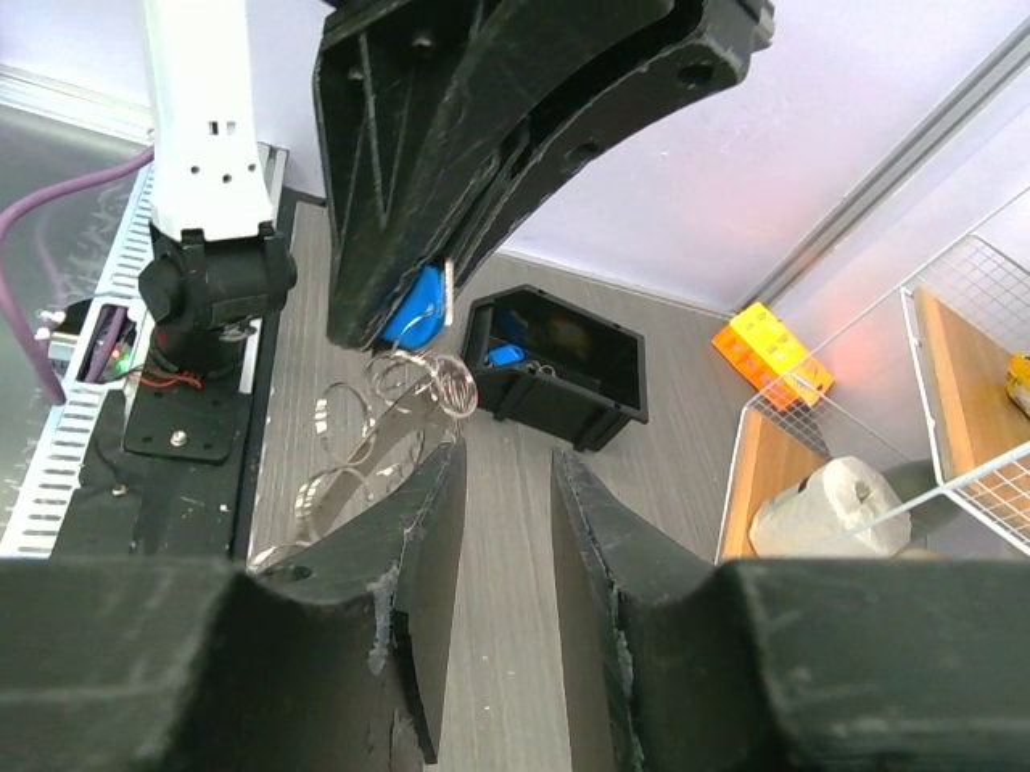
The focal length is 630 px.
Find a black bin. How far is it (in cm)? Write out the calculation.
Pixel: (573, 406)
Endpoints: (466, 334), (645, 402)
Size in pixels = √((645 - 466)² + (402 - 334)²) = 191 px
Real size ≈ 18.6 cm
Distance = focal length · real size / size in pixels = 630 · 18.6 / 191 = 61.4 cm
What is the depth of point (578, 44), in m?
0.121
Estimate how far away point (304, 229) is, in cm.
65.6
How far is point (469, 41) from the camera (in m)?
0.127
